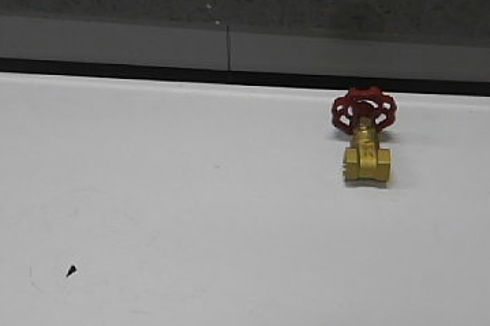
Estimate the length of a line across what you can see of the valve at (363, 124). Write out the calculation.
Actual size ≈ 7.5 cm
Opposite edges: (360, 182), (365, 88)
Size in the image = √((365 − 360)² + (182 − 88)²) = 94 px
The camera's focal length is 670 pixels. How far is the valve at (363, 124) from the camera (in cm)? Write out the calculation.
Depth = focal length × actual size / size in the image = 670 × 7.5 / 94 = 53.5 cm
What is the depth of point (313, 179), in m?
0.512
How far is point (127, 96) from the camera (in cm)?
57.4
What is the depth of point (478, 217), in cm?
49.1
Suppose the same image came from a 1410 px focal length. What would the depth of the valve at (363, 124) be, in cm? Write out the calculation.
Depth = focal length × actual size / size in the image = 1410 × 7.5 / 94 = 112.5 cm
